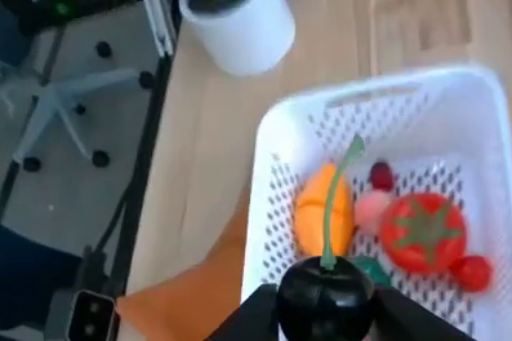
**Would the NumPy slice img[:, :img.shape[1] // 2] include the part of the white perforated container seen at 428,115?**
no

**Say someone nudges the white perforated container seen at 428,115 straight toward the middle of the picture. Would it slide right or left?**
left

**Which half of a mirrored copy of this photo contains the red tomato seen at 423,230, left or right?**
left

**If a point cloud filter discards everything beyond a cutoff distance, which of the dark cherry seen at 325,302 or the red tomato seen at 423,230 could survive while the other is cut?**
the dark cherry

